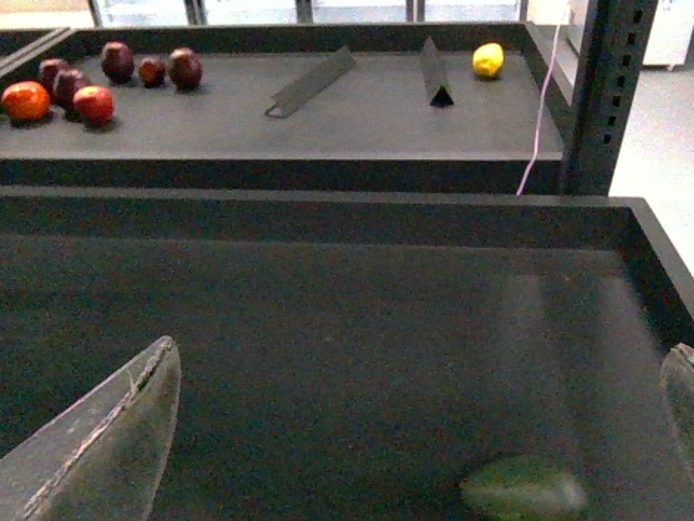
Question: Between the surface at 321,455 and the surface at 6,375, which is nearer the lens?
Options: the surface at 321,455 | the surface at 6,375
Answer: the surface at 321,455

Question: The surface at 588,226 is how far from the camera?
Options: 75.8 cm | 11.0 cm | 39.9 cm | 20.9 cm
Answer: 75.8 cm

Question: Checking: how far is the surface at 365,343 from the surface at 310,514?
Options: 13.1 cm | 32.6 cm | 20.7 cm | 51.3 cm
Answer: 20.7 cm

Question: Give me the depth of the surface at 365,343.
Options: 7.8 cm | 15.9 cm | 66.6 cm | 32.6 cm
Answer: 66.6 cm

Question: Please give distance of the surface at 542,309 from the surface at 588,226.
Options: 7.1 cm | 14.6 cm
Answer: 14.6 cm

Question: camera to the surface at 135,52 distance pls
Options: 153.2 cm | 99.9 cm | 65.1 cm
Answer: 153.2 cm

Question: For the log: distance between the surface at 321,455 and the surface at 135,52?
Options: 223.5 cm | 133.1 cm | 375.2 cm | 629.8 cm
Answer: 133.1 cm

